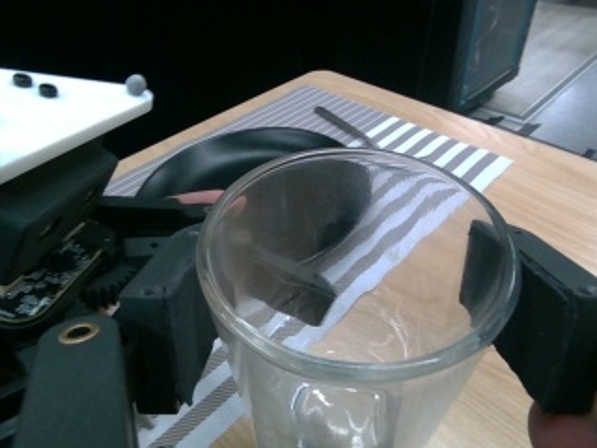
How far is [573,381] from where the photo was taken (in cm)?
7.1

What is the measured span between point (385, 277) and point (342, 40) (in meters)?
1.521

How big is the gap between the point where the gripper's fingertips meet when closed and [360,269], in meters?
0.027

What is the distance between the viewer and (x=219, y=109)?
1298mm

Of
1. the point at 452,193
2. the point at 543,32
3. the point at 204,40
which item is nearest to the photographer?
the point at 452,193

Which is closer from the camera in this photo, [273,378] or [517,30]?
[273,378]

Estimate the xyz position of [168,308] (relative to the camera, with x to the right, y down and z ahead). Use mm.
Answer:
(-22, 15, 70)

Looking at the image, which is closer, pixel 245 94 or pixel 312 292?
pixel 312 292

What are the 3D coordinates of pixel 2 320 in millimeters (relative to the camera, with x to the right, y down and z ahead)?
(-82, 27, 115)

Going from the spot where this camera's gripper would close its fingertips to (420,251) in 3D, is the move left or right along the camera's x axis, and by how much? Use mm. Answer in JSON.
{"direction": "right", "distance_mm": 22}

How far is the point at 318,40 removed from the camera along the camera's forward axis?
145.1 centimetres

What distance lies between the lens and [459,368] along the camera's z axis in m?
0.066

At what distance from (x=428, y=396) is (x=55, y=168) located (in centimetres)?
11.6

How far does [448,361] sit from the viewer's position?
0.063 meters

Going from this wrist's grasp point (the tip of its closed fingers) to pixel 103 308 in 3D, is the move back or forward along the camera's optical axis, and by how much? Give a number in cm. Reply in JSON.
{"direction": "forward", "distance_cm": 4.1}

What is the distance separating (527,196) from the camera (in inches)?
14.02

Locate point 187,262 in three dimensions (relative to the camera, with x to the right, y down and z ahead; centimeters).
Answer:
(-2.2, 0.8, 8.1)

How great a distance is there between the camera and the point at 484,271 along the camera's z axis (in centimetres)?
8.7

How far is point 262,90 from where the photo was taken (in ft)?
4.546

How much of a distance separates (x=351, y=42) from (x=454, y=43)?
359mm

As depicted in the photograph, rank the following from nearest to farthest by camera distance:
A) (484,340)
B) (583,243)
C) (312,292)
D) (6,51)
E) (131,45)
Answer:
(484,340), (312,292), (583,243), (6,51), (131,45)

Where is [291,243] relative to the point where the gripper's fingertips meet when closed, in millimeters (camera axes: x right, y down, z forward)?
(-15, -3, 12)

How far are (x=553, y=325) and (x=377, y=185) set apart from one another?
0.179 ft

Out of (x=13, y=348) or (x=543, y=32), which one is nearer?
(x=13, y=348)

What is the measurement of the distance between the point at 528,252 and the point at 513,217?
0.293 m

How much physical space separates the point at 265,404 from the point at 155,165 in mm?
418

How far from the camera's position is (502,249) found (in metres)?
0.081
